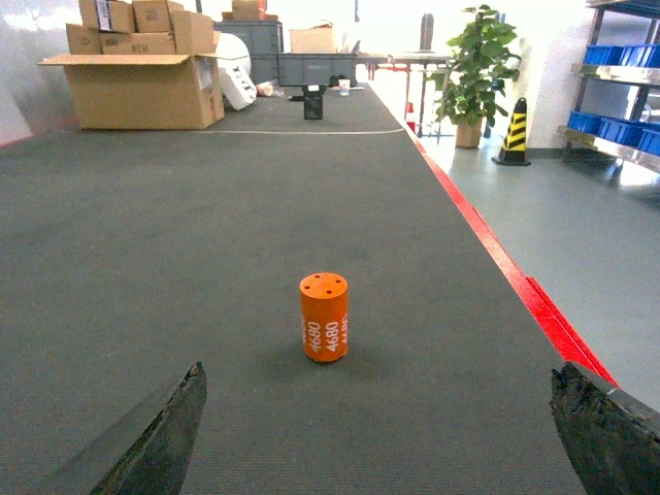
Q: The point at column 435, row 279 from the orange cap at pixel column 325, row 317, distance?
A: Approximately 0.226 meters
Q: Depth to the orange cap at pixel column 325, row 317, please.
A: Approximately 0.374 meters
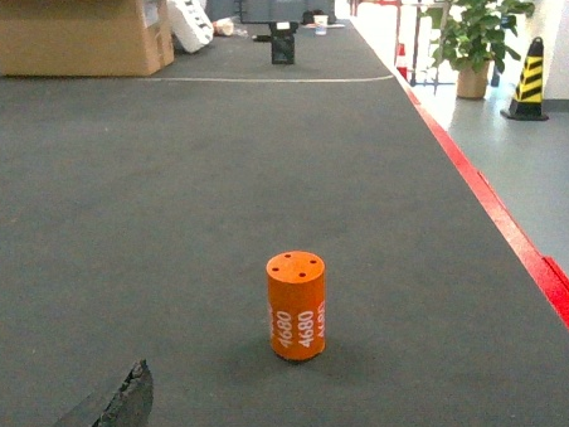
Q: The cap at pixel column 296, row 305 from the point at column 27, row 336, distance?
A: Approximately 0.244 meters
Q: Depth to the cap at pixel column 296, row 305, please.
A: Approximately 0.374 meters
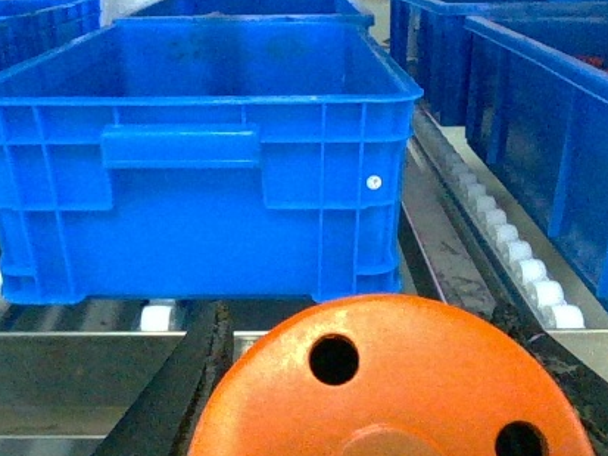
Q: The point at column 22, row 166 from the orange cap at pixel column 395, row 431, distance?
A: Approximately 0.396 meters
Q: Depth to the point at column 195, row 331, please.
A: Approximately 0.093 meters
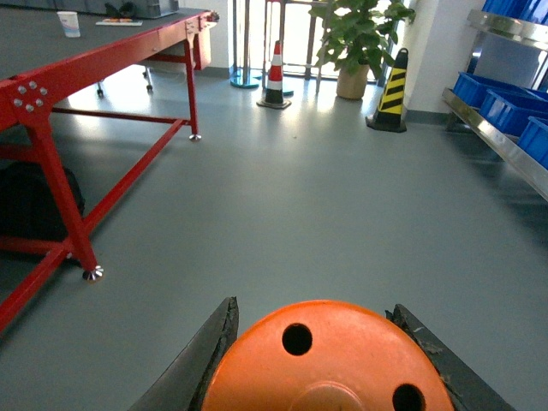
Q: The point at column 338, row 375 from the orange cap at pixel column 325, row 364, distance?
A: Approximately 0.003 meters
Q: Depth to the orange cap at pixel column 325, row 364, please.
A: Approximately 0.064 meters
